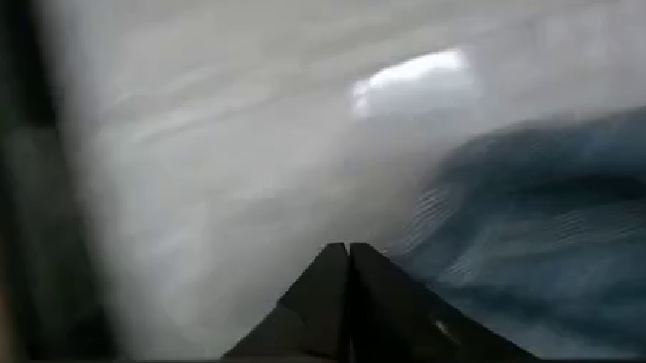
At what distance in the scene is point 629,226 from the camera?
0.391 feet

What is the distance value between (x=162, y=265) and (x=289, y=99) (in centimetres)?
5.8

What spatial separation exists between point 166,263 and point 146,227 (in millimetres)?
12

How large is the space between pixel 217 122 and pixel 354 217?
0.045 meters

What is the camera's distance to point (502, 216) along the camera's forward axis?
0.122 metres

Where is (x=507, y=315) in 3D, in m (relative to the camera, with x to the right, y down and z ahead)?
(0.047, 0.035, 0.122)

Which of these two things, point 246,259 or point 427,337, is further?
point 246,259

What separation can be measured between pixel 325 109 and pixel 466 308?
0.208 ft

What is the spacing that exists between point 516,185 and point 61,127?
0.126 m

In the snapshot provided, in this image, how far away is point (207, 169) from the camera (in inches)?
5.01

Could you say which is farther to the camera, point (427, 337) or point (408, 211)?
point (408, 211)

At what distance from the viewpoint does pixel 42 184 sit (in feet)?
0.422

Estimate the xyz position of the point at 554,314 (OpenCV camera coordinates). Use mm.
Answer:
(58, 34, 120)

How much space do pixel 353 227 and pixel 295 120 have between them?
0.032 m

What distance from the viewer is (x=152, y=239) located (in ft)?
0.423

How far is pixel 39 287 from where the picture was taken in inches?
4.97

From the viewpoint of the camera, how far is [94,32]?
0.424 ft

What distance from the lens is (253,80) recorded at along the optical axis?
12.6cm

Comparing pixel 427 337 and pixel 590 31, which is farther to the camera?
pixel 590 31

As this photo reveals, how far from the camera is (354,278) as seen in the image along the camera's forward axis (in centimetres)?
8.9

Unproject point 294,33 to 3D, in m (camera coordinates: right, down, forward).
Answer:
(-0.008, -0.039, 0.124)
